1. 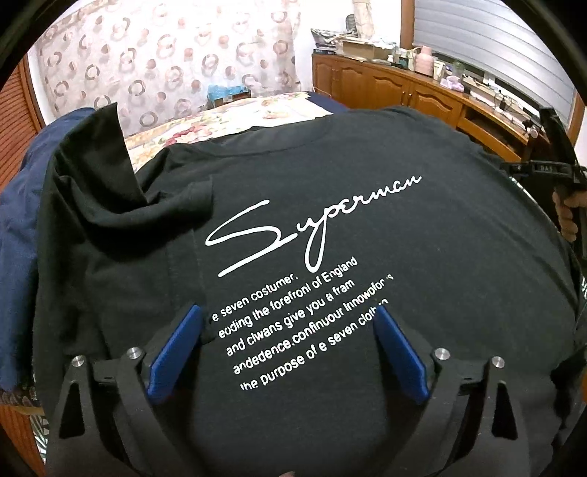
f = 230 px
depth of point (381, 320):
10.3 centimetres
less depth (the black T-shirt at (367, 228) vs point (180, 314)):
Point (180, 314)
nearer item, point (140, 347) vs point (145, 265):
Point (140, 347)
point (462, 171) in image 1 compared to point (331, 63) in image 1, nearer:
Point (462, 171) in image 1
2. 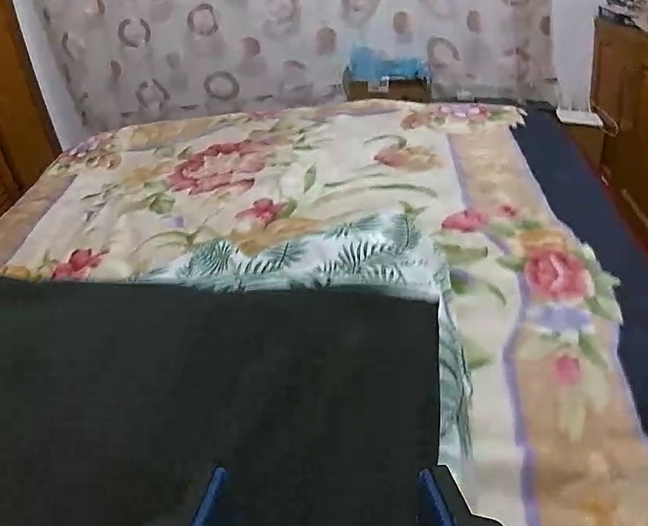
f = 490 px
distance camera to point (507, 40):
177.3 centimetres
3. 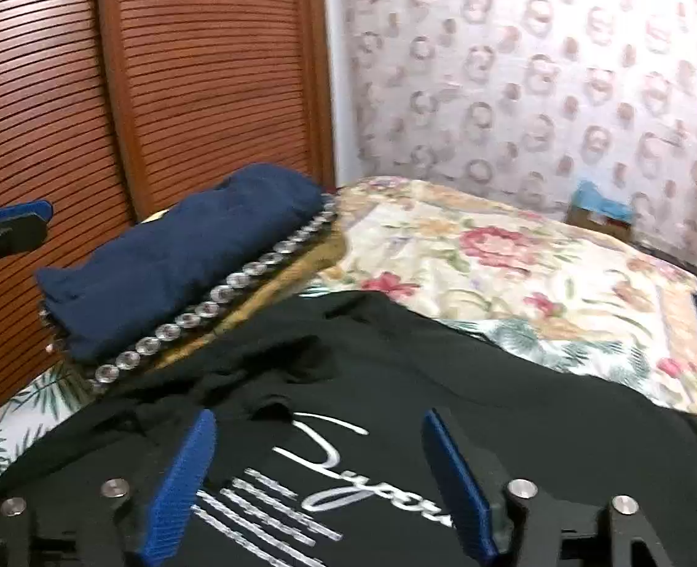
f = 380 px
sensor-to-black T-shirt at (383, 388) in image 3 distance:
30.9 centimetres
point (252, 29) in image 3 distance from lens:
96.8 centimetres
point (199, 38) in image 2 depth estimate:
192.8 centimetres
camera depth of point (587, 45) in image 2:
174.0 centimetres
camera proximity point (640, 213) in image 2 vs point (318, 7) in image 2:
Point (640, 213) in image 2
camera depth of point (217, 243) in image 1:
14.8 centimetres
